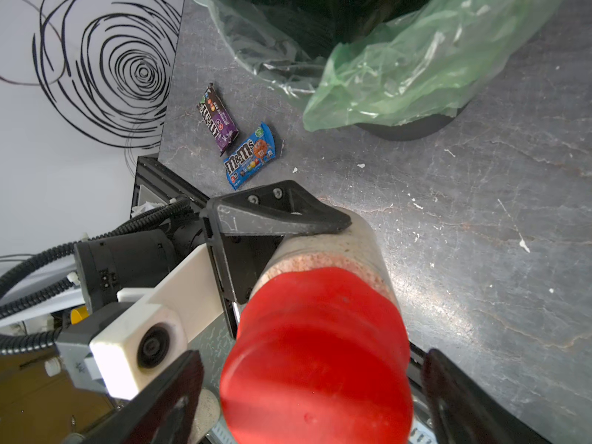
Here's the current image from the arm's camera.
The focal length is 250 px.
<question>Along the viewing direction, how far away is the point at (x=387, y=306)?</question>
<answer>around 3.7 in</answer>
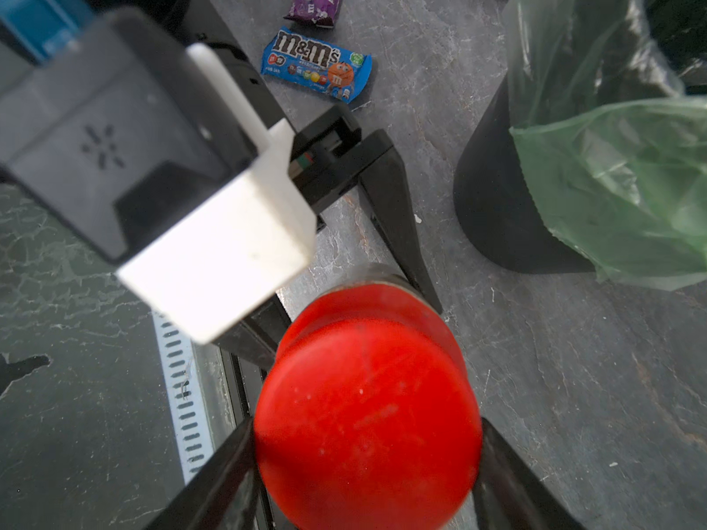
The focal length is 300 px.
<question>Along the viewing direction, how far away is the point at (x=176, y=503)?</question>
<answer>around 2.5 in</answer>
